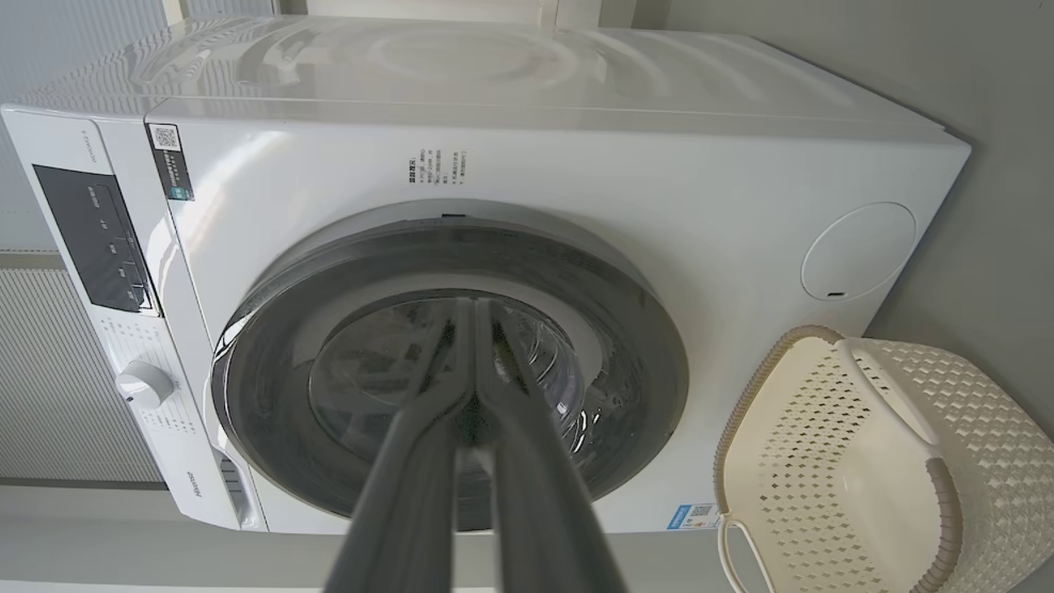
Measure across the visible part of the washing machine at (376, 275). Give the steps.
Physical size ≈ 77.6 cm
Edges: (70, 275), (897, 275)
Size in pixels = 897 − 70 = 827 px
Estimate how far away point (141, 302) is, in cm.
48.1
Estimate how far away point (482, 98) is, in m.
0.448
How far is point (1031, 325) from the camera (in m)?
0.383
